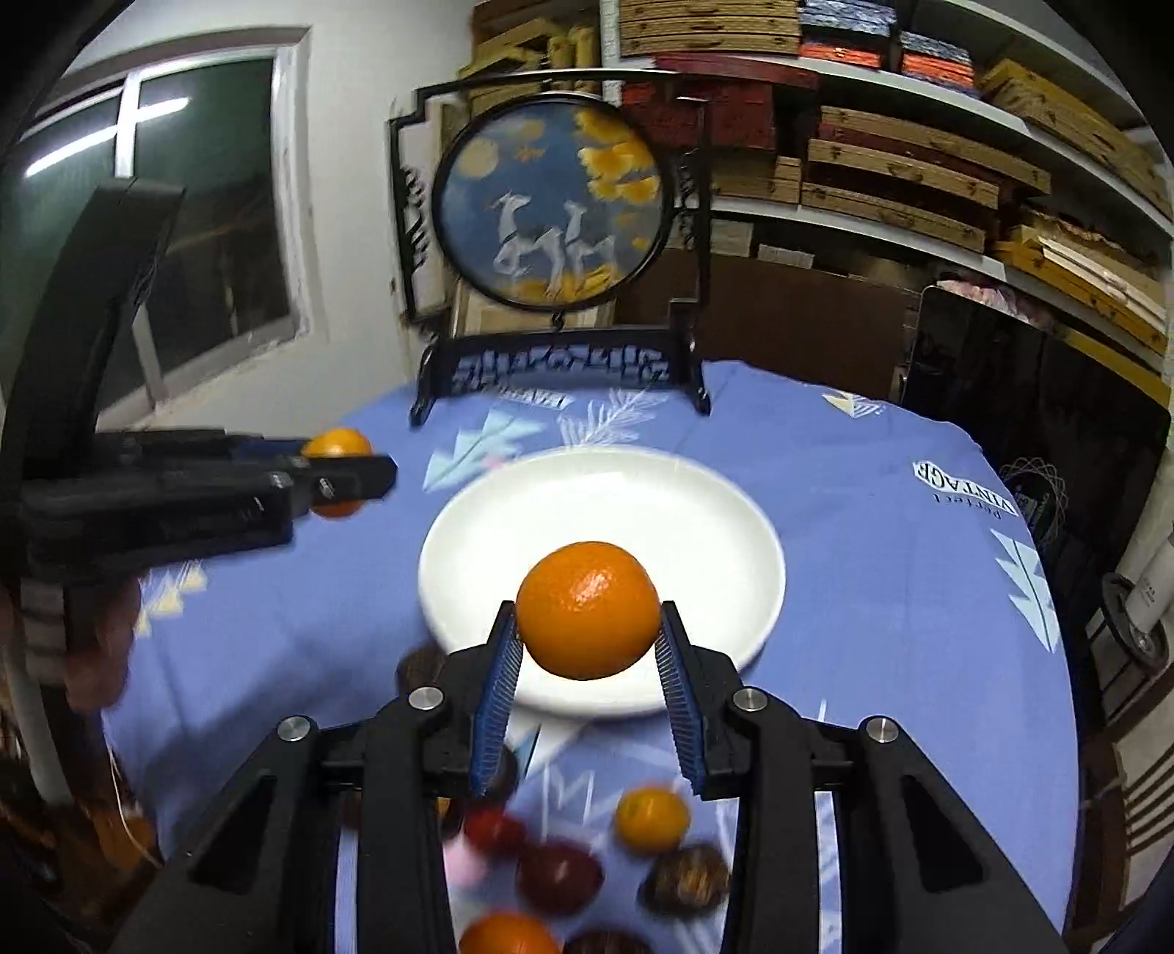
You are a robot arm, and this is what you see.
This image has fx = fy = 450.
Operator: Which one is deeper in the image, the dark brown fruit at (687,882) or the white plate?
Robot: The white plate.
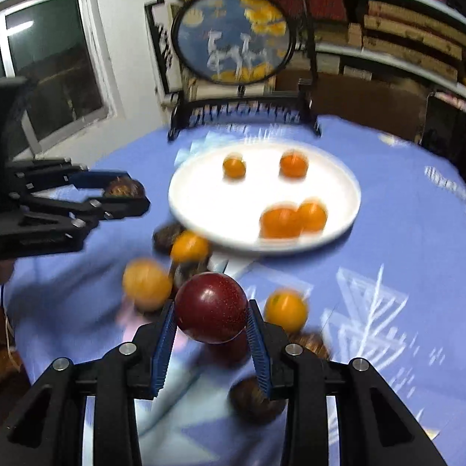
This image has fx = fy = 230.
Operator: Which one is deeper in the image, the orange fruit at (285,309) or the dark red tomato at (211,303)?
Robot: The orange fruit.
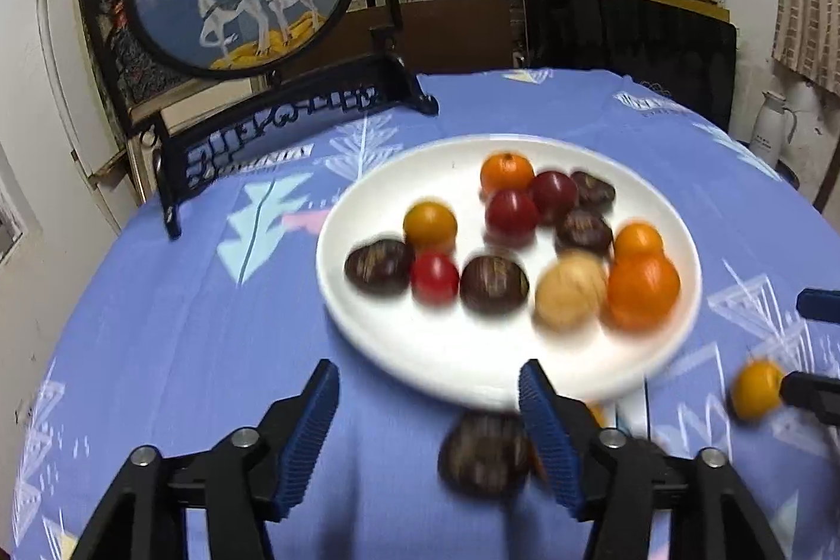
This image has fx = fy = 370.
Operator: Which one is deeper in the image, the orange at (642,283) or the dark chestnut at (375,267)?
Robot: The dark chestnut.
